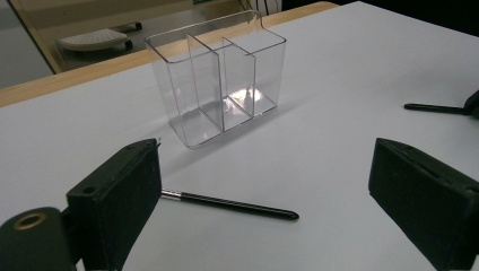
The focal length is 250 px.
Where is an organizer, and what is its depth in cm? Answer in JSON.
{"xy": [217, 58], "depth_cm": 21.0}
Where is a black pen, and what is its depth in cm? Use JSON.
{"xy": [236, 206], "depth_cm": 21.0}
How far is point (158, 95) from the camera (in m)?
0.330
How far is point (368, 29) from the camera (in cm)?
47.8
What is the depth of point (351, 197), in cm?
21.8
